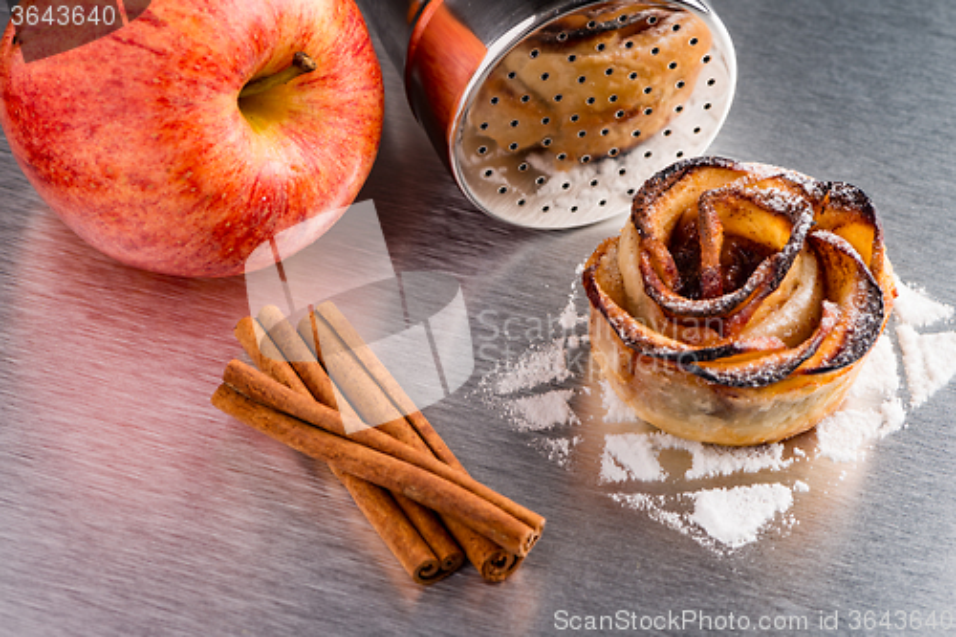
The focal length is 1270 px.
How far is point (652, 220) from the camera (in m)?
0.273
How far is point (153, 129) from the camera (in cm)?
27.0
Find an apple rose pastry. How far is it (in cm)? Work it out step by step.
Position in the image: (737, 299)
Edges: (595, 360), (882, 238)
Apparent span = √((882 − 595)² + (360 − 238)²) = 312 px
Actual span ≈ 6.6 cm
Distance from the camera = focal length × actual span / apparent span = 1270 × 6.6 / 312 = 26.9 cm
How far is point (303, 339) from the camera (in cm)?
29.9
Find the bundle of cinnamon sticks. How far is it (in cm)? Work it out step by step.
Position in the image: (377, 452)
Edges: (239, 322), (511, 571)
Apparent span = √((511 − 239)² + (571 − 322)²) = 369 px
Actual span ≈ 8.1 cm
Distance from the camera = focal length × actual span / apparent span = 1270 × 8.1 / 369 = 27.9 cm
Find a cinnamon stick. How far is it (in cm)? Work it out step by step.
Position in the image: (381, 469)
Edges: (213, 396), (534, 542)
Apparent span = √((534 − 213)² + (542 − 396)²) = 353 px
Actual span ≈ 7.6 cm
Distance from the camera = focal length × actual span / apparent span = 1270 × 7.6 / 353 = 27.3 cm
